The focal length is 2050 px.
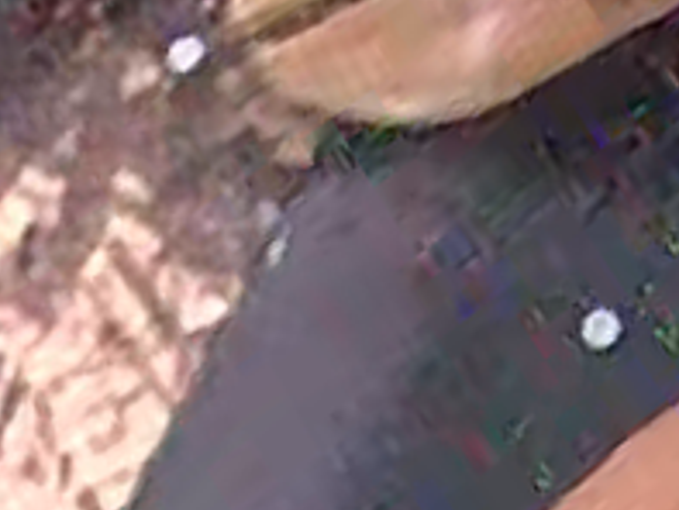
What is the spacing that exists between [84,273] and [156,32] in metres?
0.088

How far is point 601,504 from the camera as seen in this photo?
575 millimetres

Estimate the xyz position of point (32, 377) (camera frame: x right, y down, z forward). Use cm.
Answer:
(-10.5, 4.2, 72.5)

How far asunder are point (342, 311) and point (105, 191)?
99 millimetres

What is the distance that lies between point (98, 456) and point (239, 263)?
3.15 inches

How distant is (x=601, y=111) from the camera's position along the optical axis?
2.161ft

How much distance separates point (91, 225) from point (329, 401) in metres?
0.107

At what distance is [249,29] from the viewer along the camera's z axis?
0.708 m

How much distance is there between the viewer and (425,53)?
674 mm

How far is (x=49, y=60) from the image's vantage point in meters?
0.743

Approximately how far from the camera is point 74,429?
715 millimetres

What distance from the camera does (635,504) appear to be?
0.570m

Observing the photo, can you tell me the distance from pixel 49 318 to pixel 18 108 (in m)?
0.077

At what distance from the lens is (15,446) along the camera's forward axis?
2.359 feet

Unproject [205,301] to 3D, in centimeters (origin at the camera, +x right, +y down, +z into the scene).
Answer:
(-4.5, 1.6, 70.9)

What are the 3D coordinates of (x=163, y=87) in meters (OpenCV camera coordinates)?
(-0.062, -0.059, 0.732)

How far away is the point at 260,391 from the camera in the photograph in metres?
0.700
